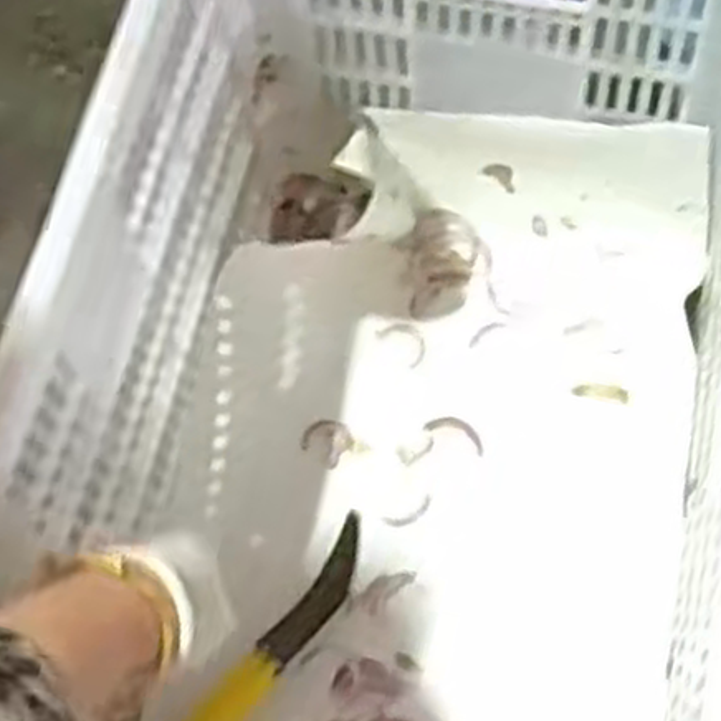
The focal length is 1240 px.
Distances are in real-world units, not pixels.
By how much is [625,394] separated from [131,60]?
0.39 m

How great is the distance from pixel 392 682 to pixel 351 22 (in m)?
0.41

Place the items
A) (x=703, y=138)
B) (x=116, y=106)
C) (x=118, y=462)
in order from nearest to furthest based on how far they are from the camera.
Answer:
(x=116, y=106), (x=118, y=462), (x=703, y=138)

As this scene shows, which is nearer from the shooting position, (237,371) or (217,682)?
(217,682)

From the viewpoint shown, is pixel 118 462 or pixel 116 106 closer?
pixel 116 106

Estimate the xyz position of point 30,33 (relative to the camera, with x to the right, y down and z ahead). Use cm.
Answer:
(-26.1, -25.8, 106.4)

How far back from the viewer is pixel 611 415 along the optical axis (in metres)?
0.84

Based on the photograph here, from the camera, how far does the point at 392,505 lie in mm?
827

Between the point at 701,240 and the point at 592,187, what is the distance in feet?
0.27

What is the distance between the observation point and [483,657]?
76.9 centimetres

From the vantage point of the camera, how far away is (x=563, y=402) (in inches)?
33.53

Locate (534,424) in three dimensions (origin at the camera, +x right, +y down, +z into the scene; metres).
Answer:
(0.120, 0.043, 0.848)

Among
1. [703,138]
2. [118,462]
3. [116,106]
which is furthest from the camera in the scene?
[703,138]

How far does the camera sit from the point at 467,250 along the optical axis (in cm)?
90.4

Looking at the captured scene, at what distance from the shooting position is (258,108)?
86.5 cm

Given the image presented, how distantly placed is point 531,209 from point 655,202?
0.288 feet

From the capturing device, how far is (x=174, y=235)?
29.74 inches

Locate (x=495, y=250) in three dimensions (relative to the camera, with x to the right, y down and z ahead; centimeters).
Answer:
(9.7, -7.8, 89.2)

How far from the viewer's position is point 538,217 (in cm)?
87.6

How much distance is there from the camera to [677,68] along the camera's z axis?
0.76 metres

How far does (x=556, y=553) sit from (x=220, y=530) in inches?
8.68

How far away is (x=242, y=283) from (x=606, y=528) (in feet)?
0.96

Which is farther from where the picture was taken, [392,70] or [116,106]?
[392,70]
